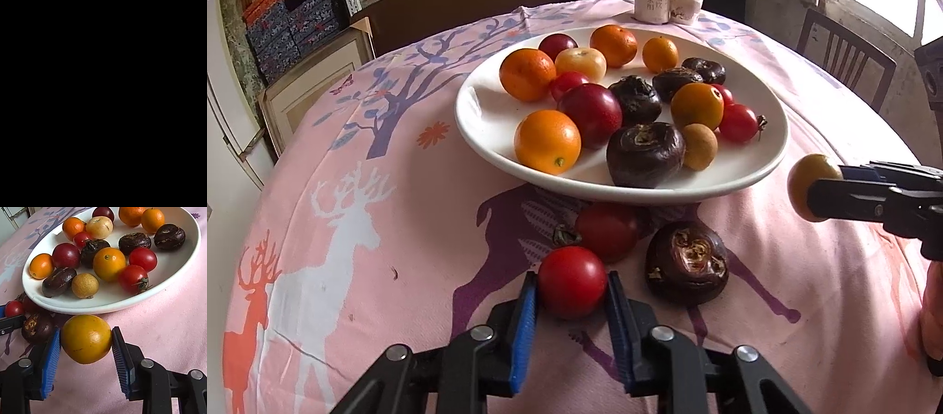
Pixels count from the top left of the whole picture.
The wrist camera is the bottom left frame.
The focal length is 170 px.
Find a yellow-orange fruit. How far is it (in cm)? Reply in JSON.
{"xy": [86, 339], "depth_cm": 10.5}
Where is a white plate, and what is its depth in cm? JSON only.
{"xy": [168, 266], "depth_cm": 17.6}
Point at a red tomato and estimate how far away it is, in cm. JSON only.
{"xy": [13, 308], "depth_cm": 21.2}
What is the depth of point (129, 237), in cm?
20.2
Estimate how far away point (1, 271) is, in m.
0.366
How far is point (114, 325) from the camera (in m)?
0.163
